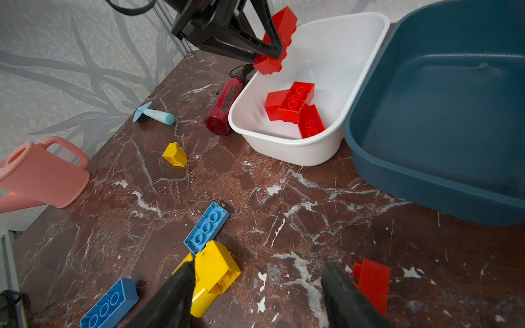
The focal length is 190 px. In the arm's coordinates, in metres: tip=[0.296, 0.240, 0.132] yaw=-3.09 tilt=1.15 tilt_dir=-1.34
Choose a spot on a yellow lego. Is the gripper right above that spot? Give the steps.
Yellow lego: at (216, 270)
Going straight down, the gripper lands at: (298, 292)
Gap right in the image ≈ -0.078 m
Gap up in the image ≈ 0.019 m
Image right, in the arm's axes = (cos(yaw), sin(yaw)) = (cos(-3.09), sin(-3.09)) = (-0.999, -0.052)
Image up, in the arm's axes = (-sin(yaw), cos(yaw)) = (0.052, -0.999)
Move = gap right · image right + gap up · image up = -0.078 · (-0.999, -0.052) + 0.019 · (0.052, -0.999) = (0.079, -0.015) m
Target = tip + move = (0.296, 0.240) + (0.079, -0.015) = (0.375, 0.225) m
Distance to move = √(0.079² + (-0.015)²) = 0.080 m
Lined up (within 0.02 m)? 0.080 ≥ 0.02, so no
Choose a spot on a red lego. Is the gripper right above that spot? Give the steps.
Red lego: at (372, 281)
Going straight down, the gripper lands at: (298, 292)
Gap right in the image ≈ 0.065 m
Gap up in the image ≈ 0.003 m
Image right, in the arm's axes = (cos(yaw), sin(yaw)) = (cos(-3.09), sin(-3.09)) = (-0.999, -0.052)
Image up, in the arm's axes = (-sin(yaw), cos(yaw)) = (0.052, -0.999)
Move = gap right · image right + gap up · image up = 0.065 · (-0.999, -0.052) + 0.003 · (0.052, -0.999) = (-0.065, -0.006) m
Target = tip + move = (0.296, 0.240) + (-0.065, -0.006) = (0.231, 0.234) m
Distance to move = √((-0.065)² + (-0.006)²) = 0.065 m
Lined up (within 0.02 m)? 0.065 ≥ 0.02, so no
